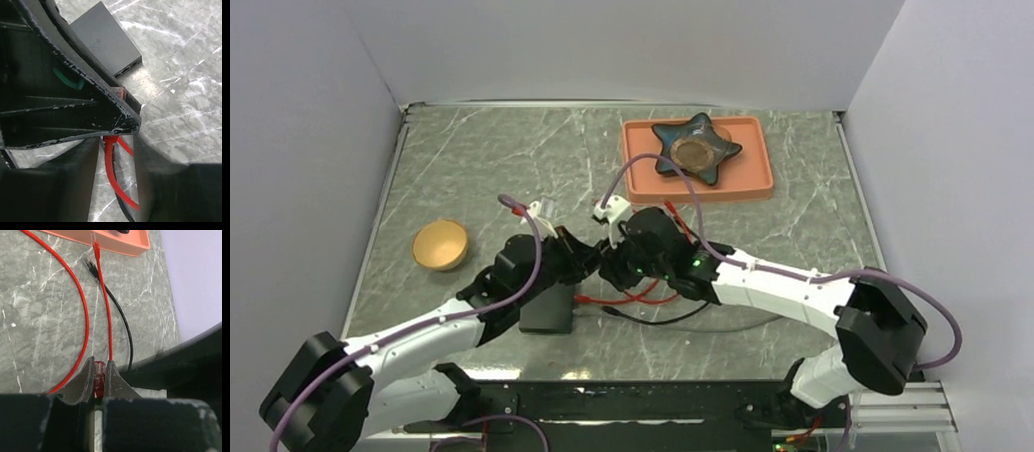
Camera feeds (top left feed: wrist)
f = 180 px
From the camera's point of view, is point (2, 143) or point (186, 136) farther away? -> Point (186, 136).
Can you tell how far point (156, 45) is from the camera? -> 0.262 m.
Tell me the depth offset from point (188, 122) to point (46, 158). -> 0.039 m.
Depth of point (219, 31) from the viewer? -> 0.246 m.
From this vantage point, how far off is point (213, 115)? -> 0.242 m.
